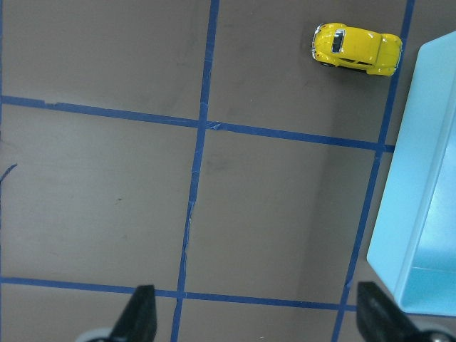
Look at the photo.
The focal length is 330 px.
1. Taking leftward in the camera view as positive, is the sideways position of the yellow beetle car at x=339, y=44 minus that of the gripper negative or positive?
negative
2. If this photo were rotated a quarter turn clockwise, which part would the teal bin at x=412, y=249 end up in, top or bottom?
bottom
